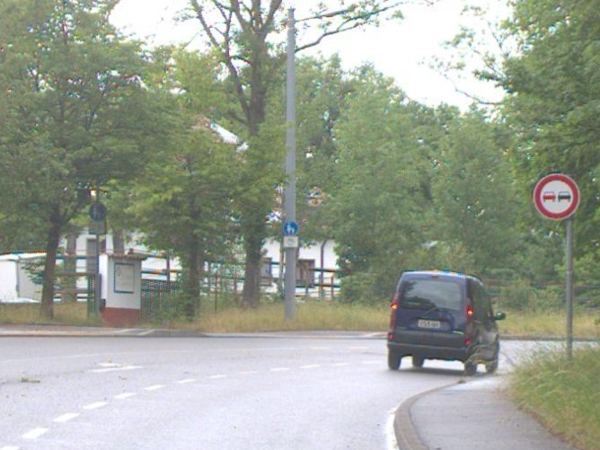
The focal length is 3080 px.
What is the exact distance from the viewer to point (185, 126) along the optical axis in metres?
70.2

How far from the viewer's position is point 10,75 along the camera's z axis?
64376 mm

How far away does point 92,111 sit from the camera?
70786 mm

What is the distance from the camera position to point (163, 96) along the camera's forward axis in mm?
69294
